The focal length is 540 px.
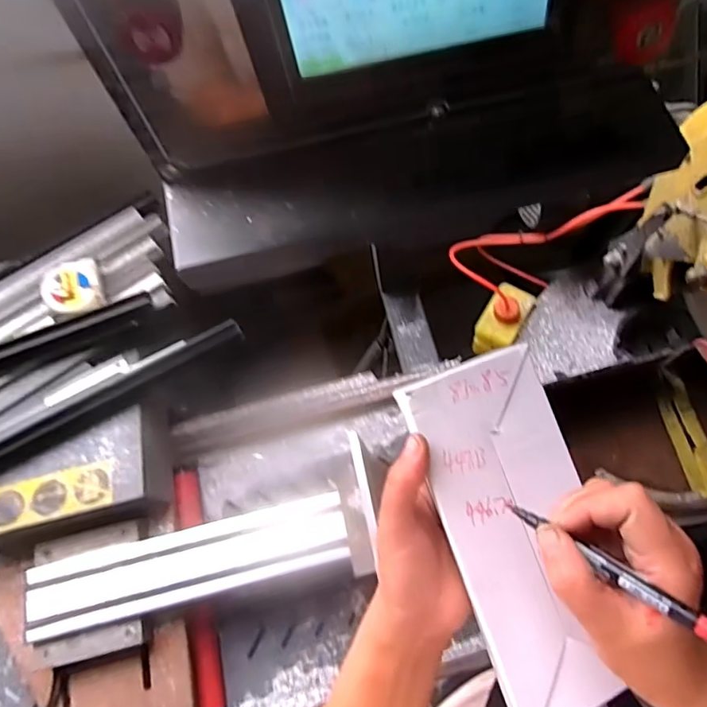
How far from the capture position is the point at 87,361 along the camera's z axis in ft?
2.459

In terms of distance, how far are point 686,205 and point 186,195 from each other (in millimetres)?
494

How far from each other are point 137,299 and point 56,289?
0.312 ft

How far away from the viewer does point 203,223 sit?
0.367 metres

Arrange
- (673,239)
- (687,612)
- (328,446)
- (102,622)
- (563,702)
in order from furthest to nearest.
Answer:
(328,446) → (102,622) → (673,239) → (563,702) → (687,612)

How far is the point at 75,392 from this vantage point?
750mm

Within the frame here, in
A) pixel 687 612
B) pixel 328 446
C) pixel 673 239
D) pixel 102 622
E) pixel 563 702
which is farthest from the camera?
pixel 328 446

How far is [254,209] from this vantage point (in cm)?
36.4

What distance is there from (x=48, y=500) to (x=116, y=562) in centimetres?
10.7

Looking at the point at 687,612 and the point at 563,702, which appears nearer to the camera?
the point at 687,612

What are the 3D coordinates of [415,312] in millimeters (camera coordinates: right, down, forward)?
(107, -70, 870)

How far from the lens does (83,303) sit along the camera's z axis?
2.422ft

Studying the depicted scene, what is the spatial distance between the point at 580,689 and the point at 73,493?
0.596 m

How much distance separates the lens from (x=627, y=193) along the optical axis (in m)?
0.655

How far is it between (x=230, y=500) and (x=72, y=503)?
0.186 meters

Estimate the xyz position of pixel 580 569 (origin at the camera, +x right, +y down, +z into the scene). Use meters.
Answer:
(0.117, 0.109, 0.266)

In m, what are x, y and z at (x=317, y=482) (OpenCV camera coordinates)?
(-0.042, 0.177, 0.789)

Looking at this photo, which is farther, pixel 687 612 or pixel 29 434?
pixel 29 434

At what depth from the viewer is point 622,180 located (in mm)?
654

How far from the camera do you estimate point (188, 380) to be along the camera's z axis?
0.900 metres

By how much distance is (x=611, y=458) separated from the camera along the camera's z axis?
2.343ft

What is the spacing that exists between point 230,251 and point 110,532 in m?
0.510

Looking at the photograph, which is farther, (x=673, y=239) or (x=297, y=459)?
(x=297, y=459)
